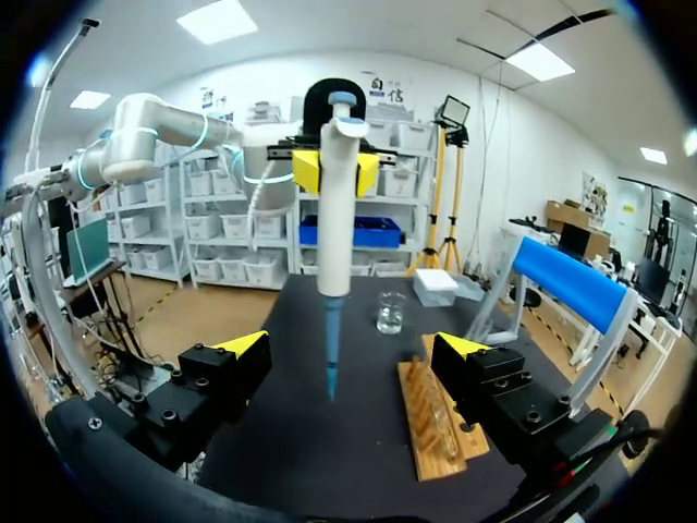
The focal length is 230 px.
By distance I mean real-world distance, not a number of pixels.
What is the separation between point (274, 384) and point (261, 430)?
0.104 metres

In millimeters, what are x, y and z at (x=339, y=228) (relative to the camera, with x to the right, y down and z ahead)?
(-9, -18, 151)

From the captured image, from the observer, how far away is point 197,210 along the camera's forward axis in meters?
2.231

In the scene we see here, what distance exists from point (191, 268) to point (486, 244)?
3.444m

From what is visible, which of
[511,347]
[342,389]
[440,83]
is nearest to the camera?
[342,389]

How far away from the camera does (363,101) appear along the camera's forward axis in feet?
0.675

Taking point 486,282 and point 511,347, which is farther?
point 486,282

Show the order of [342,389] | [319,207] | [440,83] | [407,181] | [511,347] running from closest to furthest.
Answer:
[319,207]
[342,389]
[511,347]
[407,181]
[440,83]

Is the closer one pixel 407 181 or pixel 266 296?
pixel 407 181

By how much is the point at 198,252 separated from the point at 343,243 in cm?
266.3

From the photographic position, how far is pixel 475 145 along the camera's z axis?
2166 mm

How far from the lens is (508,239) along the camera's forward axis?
253.4 cm

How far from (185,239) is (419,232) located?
7.990 feet

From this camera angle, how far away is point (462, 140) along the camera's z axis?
169.8cm

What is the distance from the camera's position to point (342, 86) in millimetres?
191

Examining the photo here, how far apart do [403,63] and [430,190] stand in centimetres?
158.1

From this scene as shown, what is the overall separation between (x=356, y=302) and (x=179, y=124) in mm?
692

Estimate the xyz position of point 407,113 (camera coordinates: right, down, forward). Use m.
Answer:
(0.578, -1.502, 2.066)

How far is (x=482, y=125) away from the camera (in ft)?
6.846

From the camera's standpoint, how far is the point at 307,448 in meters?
0.236

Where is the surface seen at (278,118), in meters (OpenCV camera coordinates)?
(-0.674, -1.229, 1.721)

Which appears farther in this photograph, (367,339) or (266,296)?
(266,296)

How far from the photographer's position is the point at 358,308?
62.0 centimetres
